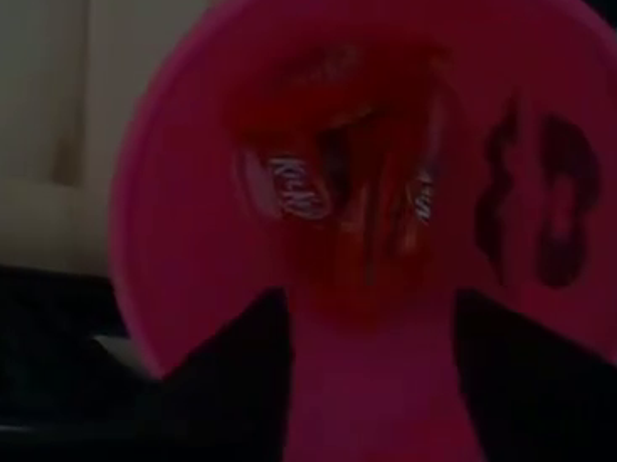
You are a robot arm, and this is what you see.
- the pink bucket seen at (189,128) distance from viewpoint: 16.0 centimetres
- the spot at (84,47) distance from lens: 22.9 centimetres
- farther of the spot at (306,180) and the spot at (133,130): the spot at (306,180)
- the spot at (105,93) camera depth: 23.6 centimetres
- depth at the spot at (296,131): 22.1 centimetres
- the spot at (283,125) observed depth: 21.9 centimetres
